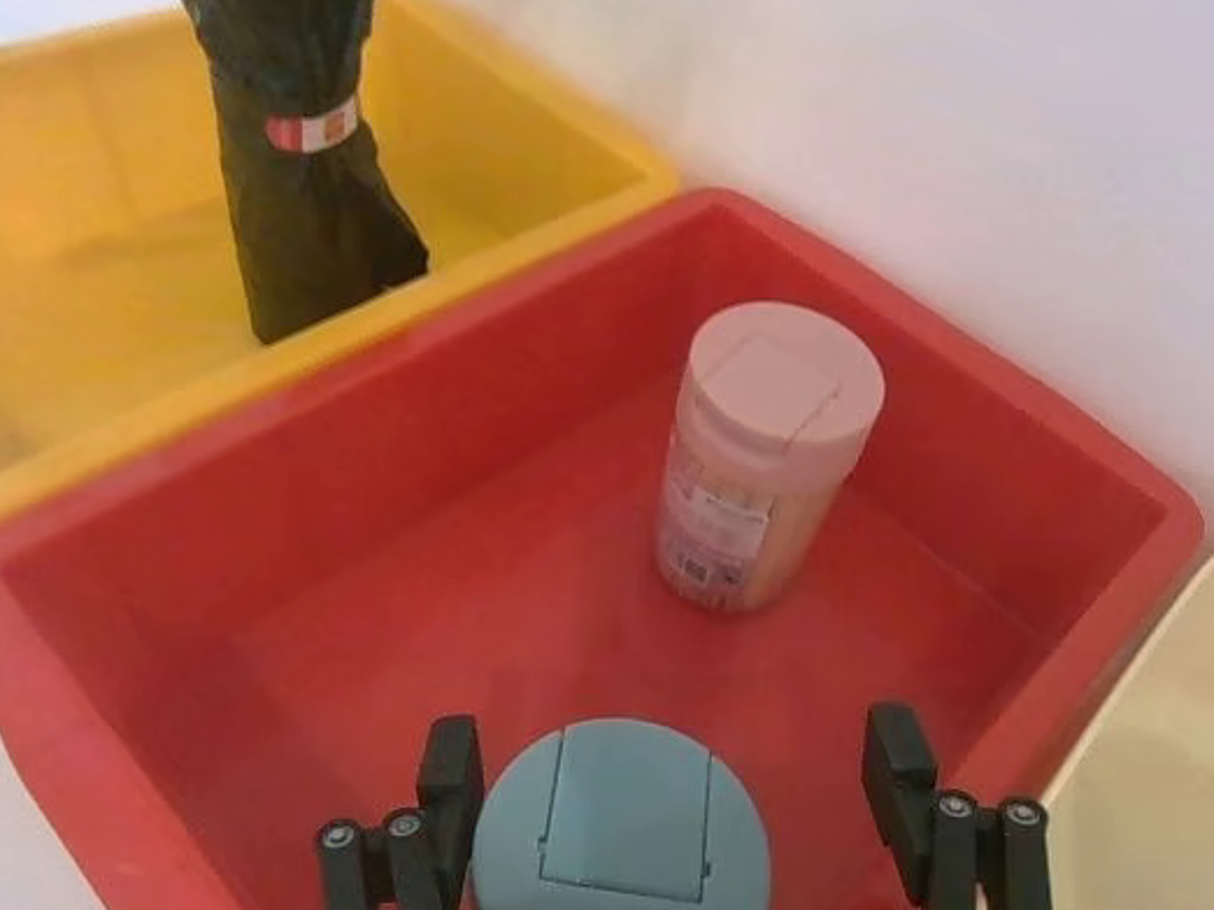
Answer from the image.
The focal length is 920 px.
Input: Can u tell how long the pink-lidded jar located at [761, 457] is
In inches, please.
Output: Best guess, 3.5 inches.
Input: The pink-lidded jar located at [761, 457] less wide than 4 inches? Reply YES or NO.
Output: YES
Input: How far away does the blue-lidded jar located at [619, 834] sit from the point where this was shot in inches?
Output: The depth is 5.9 inches.
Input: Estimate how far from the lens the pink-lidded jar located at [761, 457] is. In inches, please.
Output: 8.6 inches.
